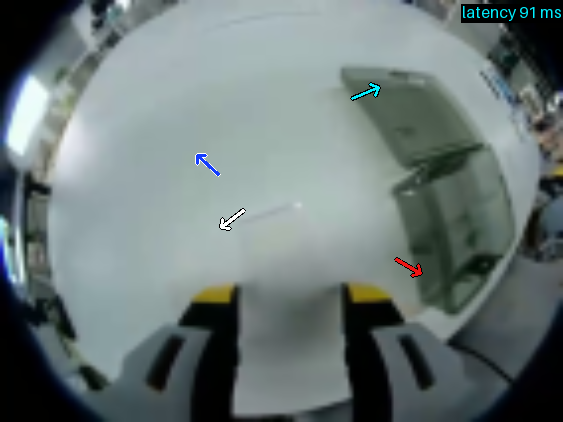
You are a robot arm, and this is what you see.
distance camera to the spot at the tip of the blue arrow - 150mm.
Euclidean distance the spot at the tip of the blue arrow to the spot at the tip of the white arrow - 70mm.
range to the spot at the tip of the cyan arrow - 145mm.
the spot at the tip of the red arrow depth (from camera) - 124mm.
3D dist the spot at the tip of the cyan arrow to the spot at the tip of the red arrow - 180mm.
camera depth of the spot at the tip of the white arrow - 137mm.
